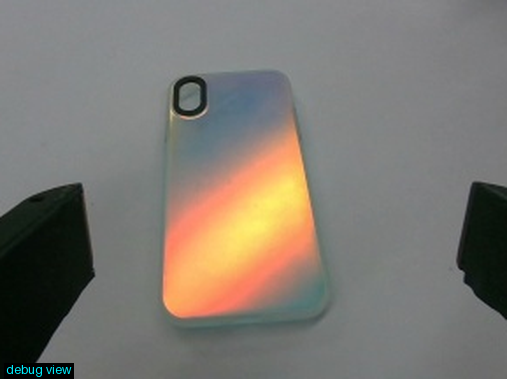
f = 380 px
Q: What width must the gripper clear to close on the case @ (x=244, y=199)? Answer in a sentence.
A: Width-wise, the case @ (x=244, y=199) comes in at 7.3 cm.
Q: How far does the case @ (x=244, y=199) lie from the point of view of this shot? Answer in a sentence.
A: The camera sees the case @ (x=244, y=199) at a depth of 19.4 cm.
